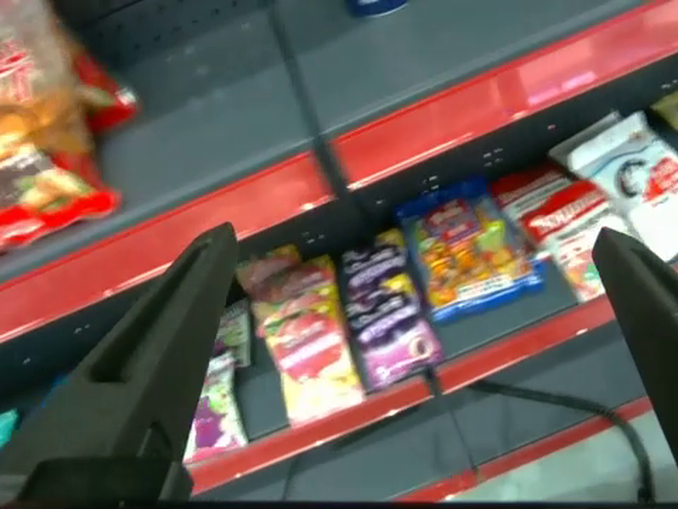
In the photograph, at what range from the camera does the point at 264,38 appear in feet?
1.597

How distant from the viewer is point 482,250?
68.5 cm

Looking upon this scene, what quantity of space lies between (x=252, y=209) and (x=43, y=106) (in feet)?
0.619

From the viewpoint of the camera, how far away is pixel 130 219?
0.361 m

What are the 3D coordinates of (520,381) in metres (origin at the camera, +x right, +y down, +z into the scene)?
(0.388, 0.271, 0.956)

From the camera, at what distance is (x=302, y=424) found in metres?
0.664

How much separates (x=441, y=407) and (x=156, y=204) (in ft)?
2.635

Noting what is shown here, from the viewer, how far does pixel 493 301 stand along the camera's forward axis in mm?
651

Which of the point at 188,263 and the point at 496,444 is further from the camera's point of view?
the point at 496,444

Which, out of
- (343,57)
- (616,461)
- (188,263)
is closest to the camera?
(188,263)

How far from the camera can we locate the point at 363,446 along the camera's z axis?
990 millimetres

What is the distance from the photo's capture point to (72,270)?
36.7 cm

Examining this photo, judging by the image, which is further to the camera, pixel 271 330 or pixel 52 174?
pixel 271 330

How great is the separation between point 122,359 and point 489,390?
98.9cm

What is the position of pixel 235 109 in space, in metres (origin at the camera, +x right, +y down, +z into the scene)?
(-0.088, -0.124, 0.415)

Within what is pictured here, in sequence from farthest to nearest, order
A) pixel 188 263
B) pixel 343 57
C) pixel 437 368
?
pixel 437 368, pixel 343 57, pixel 188 263

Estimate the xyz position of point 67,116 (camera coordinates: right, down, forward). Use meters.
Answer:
(-0.222, -0.113, 0.408)

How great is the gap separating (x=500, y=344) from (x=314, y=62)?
43.9 cm

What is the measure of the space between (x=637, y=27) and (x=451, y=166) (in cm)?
45.3

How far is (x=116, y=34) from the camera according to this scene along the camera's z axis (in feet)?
1.781

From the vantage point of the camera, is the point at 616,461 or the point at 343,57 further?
the point at 616,461

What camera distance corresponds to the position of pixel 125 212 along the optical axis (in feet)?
1.203

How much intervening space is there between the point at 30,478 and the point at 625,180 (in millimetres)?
765
